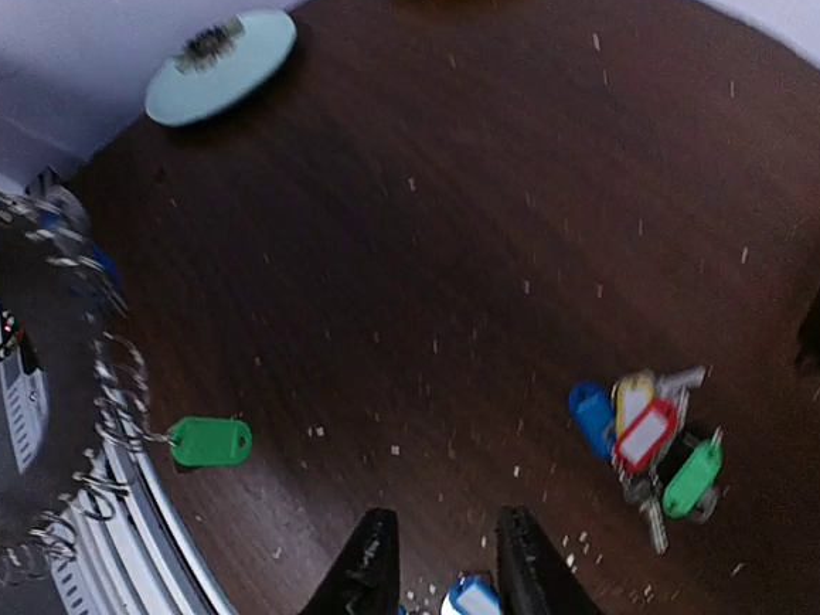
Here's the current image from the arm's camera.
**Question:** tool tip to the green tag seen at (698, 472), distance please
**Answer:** approx. 20.8 centimeters

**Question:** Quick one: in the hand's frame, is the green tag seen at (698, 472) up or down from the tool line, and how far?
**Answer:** 10.8 centimeters down

